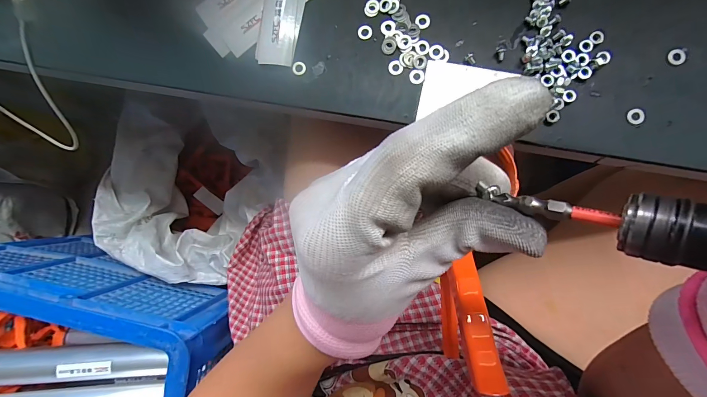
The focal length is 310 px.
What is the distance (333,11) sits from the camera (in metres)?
0.271

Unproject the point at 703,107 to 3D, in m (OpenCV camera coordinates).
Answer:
(0.275, -0.072, 0.247)

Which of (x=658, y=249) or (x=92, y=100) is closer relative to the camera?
(x=658, y=249)

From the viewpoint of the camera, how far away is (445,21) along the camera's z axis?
26.4 centimetres

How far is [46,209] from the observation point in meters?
0.834

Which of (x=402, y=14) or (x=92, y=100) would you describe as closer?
(x=402, y=14)

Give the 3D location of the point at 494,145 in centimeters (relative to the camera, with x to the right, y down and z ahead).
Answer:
(3.8, -1.4, 8.5)

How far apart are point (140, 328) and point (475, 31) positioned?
46.9 cm

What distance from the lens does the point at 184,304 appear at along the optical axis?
0.505 m

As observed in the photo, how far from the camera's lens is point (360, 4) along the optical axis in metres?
0.269

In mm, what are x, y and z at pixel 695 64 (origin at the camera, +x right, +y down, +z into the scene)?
(266, -104, 245)

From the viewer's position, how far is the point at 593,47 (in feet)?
0.815

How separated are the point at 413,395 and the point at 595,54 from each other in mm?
305

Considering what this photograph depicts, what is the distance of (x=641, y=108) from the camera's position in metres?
0.246

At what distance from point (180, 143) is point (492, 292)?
1.932 ft

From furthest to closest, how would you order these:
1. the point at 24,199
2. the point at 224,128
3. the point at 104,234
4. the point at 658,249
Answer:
the point at 24,199, the point at 104,234, the point at 224,128, the point at 658,249

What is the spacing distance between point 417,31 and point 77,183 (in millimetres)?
1063

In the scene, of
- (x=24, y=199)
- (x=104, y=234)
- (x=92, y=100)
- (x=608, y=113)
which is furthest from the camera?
(x=92, y=100)

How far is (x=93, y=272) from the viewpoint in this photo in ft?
1.822

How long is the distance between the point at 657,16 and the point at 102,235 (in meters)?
0.777

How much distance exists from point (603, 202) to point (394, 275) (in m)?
0.413

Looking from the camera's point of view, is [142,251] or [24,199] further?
[24,199]

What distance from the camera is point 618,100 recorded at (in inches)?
9.83
